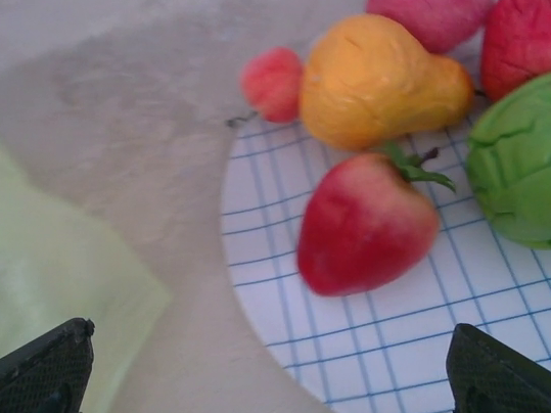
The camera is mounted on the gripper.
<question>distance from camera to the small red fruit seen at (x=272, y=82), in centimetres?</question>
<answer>about 22.5 cm</answer>
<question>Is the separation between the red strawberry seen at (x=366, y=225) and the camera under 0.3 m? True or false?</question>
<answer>true</answer>
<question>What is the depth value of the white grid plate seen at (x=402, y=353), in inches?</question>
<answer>about 7.7 in</answer>
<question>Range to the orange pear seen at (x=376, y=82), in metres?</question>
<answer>about 0.179 m</answer>
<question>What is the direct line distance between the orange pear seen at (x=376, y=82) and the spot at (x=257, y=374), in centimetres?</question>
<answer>about 16.1 cm</answer>
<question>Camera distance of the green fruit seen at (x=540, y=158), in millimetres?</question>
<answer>about 144 mm</answer>
